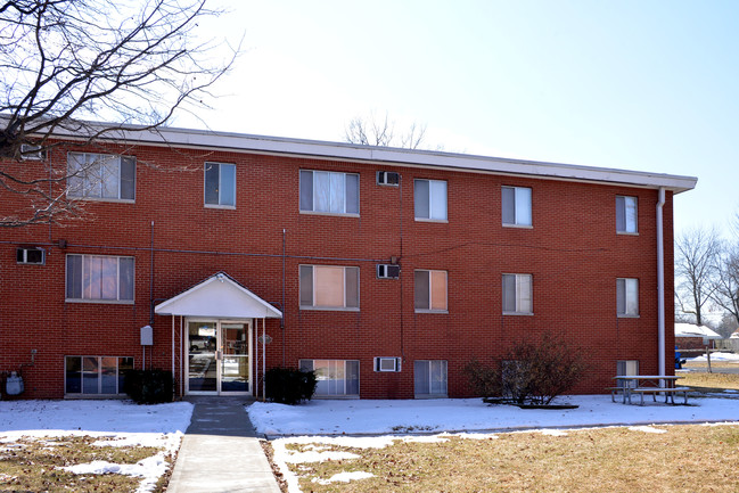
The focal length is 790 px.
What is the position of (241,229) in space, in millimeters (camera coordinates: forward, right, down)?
(20453, -3297, -442)

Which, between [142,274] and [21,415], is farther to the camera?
[142,274]

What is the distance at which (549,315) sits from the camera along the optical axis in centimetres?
2352

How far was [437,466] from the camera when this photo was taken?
11.1 meters

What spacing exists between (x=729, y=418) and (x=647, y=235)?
8.66 m

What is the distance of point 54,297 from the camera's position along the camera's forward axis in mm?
19016

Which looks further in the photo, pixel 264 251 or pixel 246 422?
pixel 264 251

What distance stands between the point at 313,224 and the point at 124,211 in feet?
15.9

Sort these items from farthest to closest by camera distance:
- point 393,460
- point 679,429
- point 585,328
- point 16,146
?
point 585,328, point 679,429, point 393,460, point 16,146

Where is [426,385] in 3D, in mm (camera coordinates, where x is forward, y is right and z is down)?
(22156, 1595, 3891)

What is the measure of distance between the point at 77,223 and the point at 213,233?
3259 millimetres

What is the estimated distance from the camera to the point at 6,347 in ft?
61.2

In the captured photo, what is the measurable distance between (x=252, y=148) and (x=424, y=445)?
1014 centimetres

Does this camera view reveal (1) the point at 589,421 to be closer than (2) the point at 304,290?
Yes

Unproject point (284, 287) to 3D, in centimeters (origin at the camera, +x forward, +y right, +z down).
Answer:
(2073, -224, 107)

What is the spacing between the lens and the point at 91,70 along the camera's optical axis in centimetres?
975

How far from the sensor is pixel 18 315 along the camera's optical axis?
18781mm

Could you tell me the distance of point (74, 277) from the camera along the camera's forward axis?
19.3 meters

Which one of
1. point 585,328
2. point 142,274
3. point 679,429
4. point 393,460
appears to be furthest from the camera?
point 585,328

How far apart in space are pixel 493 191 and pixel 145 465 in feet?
48.1

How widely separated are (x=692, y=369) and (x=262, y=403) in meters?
36.1

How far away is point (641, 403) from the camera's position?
20.6m

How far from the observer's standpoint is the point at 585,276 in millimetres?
24000
